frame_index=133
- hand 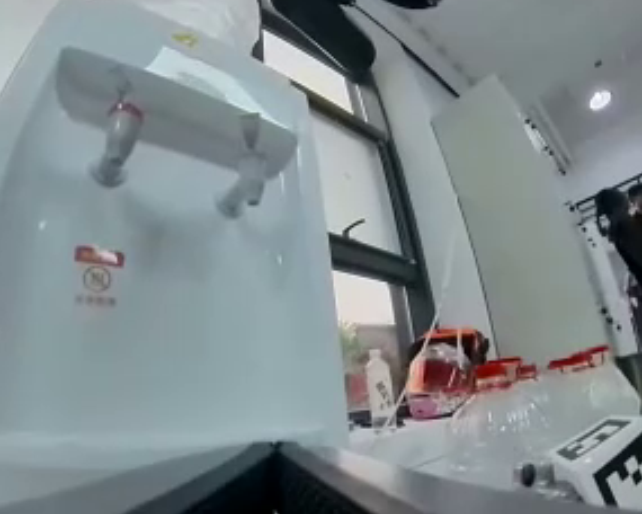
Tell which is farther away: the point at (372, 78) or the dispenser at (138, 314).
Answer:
The point at (372, 78).
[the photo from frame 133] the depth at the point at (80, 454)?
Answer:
13.2 cm.
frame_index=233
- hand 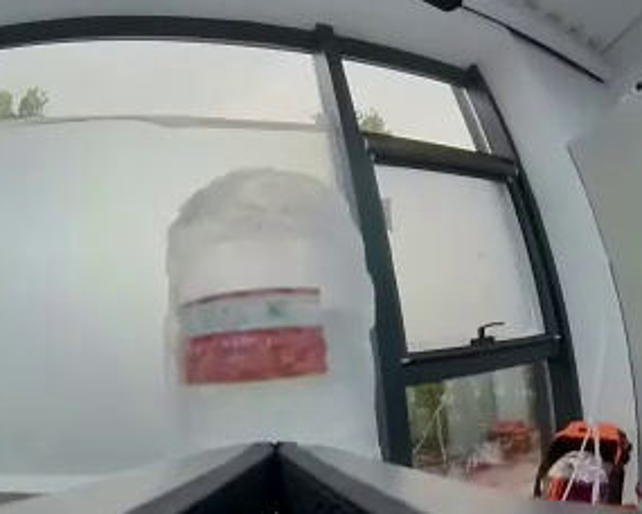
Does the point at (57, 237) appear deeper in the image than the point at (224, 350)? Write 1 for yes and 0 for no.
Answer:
1
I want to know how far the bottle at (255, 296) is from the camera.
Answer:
35.2 cm.
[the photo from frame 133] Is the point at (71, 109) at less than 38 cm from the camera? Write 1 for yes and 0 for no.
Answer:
1
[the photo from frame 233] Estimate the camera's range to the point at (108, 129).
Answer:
103.4 cm.
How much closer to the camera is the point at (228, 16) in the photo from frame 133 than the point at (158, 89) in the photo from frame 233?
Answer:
72.1 cm.
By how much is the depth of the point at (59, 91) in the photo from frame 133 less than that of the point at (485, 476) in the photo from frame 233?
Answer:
95.4 cm.
